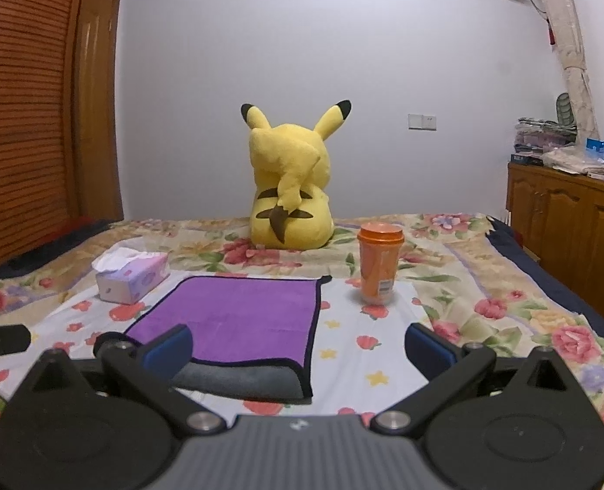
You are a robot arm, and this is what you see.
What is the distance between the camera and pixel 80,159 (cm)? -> ~94.0 cm
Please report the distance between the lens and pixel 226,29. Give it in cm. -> ~160.0 cm
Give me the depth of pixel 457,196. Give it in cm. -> ~177.4 cm
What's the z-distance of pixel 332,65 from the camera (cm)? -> ~162.9 cm
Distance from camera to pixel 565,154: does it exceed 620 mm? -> yep
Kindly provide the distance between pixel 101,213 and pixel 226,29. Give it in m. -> ~1.389 m
